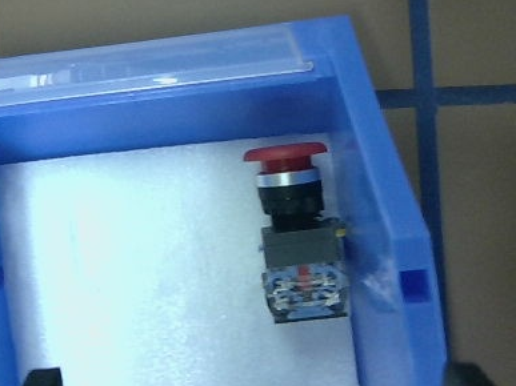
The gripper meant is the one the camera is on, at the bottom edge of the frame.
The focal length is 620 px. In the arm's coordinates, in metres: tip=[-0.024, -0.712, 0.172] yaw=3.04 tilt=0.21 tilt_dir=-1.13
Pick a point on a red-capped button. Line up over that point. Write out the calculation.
Red-capped button: at (290, 157)
Going straight down, the gripper lands at: (260, 293)
Offset right in the image ≈ 0.016 m
Offset up in the image ≈ 0.067 m
Image right, in the arm's axes = (cos(yaw), sin(yaw)) = (cos(3.04), sin(3.04)) = (-0.995, 0.101)
Image up, in the arm's axes = (-sin(yaw), cos(yaw)) = (-0.101, -0.995)
Move = offset right × image right + offset up × image up = 0.016 × (-0.995, 0.101) + 0.067 × (-0.101, -0.995) = (-0.023, -0.065) m
Goal = tip + move = (-0.024, -0.712) + (-0.023, -0.065) = (-0.047, -0.777) m
Distance to move = √((-0.023)² + (-0.065)²) = 0.069 m
Lined up before the move (within 0.02 m)? 0.069 ≥ 0.02, so no
